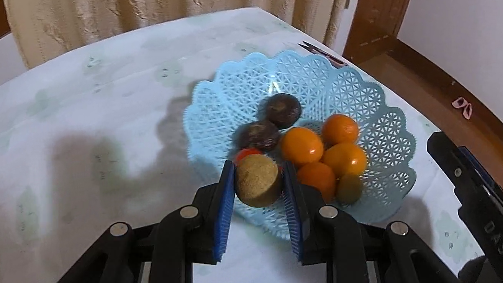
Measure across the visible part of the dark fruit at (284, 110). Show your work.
True size ≈ 3.8 cm
Edge pixels: (269, 98), (296, 120)
Apparent size = √((296 - 269)² + (120 - 98)²) = 35 px
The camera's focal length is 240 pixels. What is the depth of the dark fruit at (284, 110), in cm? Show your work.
Depth = focal length · true size / apparent size = 240 · 3.8 / 35 = 26.1 cm
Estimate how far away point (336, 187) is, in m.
0.185
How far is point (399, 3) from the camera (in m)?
1.716
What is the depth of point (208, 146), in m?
0.202
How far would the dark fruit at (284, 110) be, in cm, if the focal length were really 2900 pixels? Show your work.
Depth = focal length · true size / apparent size = 2900 · 3.8 / 35 = 314.9 cm
